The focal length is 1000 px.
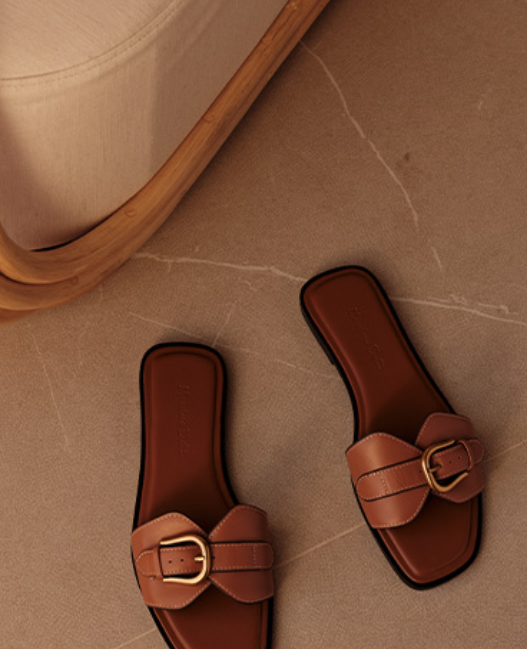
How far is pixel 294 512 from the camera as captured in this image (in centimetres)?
111

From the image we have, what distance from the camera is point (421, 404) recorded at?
44.7 inches

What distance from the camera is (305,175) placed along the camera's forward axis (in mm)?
1194

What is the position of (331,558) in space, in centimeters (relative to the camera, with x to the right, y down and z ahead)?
(8, 26, 110)

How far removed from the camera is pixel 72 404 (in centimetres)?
111

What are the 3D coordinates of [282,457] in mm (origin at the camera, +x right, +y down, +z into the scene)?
(22, 150, 1123)

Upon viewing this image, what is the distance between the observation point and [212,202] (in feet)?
3.86

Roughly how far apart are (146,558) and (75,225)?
35 cm

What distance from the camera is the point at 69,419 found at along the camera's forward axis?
1104mm

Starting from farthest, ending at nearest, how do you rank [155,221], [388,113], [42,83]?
[388,113] → [155,221] → [42,83]

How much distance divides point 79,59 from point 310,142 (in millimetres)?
465

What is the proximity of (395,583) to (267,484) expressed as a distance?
0.18 meters

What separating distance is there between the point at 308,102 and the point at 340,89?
42 millimetres

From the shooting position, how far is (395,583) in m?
1.10

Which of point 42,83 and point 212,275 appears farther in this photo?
point 212,275

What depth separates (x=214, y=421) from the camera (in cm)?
110

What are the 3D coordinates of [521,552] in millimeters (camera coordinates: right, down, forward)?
(287, 253, 1121)

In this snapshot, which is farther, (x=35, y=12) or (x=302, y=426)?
(x=302, y=426)

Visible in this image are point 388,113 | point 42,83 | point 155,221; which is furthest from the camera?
point 388,113

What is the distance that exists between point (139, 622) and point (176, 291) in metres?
0.37

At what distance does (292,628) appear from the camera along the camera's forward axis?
108 centimetres

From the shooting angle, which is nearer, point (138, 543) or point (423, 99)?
point (138, 543)

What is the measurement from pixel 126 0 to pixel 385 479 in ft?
1.80
